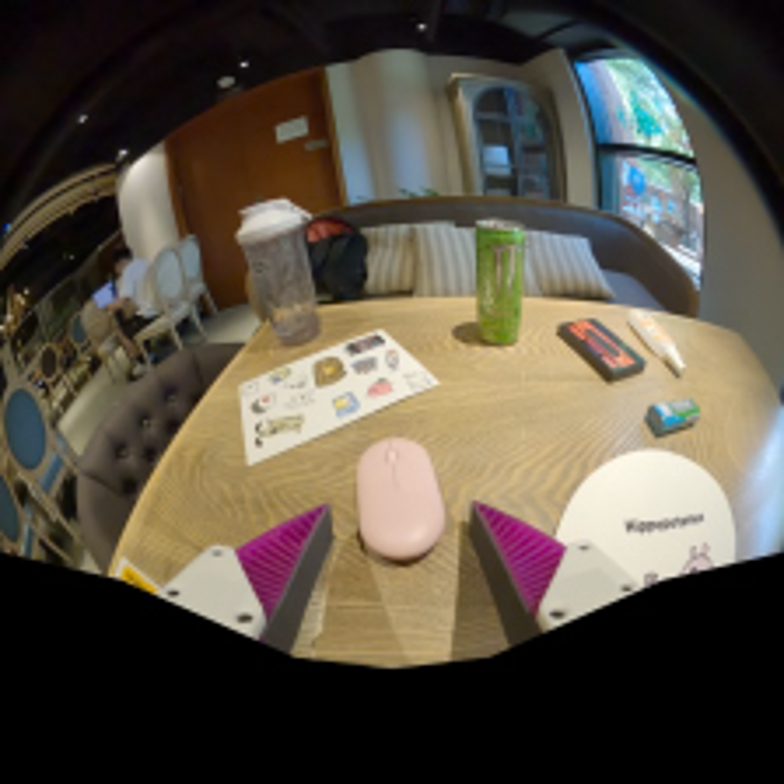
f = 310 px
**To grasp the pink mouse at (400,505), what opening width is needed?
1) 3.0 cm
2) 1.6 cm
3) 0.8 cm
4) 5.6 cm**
4

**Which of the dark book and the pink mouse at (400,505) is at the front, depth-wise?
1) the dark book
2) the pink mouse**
2

